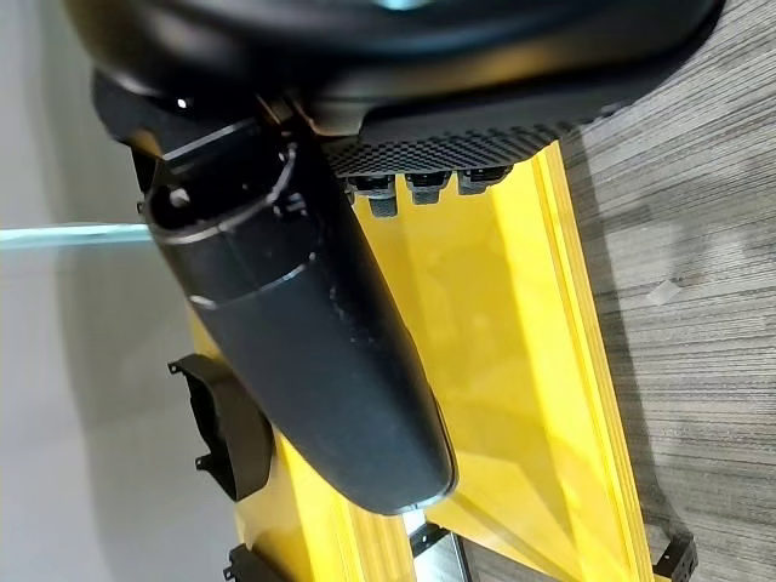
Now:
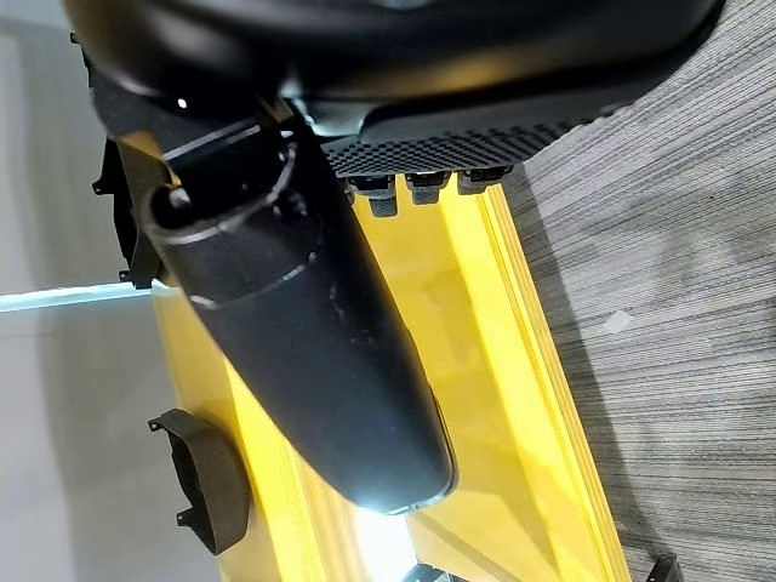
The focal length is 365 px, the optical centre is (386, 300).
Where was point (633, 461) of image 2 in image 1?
[660, 439]
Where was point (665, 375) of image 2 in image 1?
[708, 352]
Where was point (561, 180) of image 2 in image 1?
[619, 131]
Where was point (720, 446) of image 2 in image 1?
[758, 430]
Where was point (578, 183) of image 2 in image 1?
[639, 135]
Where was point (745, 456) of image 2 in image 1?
out of view
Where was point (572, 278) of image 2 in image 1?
[618, 243]
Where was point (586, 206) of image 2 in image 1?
[644, 162]
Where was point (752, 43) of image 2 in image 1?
out of view
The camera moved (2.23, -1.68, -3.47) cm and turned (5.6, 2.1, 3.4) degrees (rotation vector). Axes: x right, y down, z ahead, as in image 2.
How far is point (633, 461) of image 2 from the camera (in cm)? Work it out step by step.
Match in image 1: (660, 439)
Lens distortion: small
Without the rotation = (660, 439) rotated by (-5.6, -2.1, -3.4) degrees = (659, 460)
Shift in x = 659 − 633 = 26 px
Pixels from centre = 659 − 386 = 273 px
Depth = (focal length × move right − pixels from centre × move ahead) ÷ shift = (365 × 2.23 − 273 × (-3.47)) ÷ 26 = (813.95 − (-947.31)) ÷ 26 = 1761.26 ÷ 26 = 67.7 cm
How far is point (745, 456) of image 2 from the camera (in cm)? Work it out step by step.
Match in image 1: out of view, so can't triangulate
Depth ≈ 55.3 cm
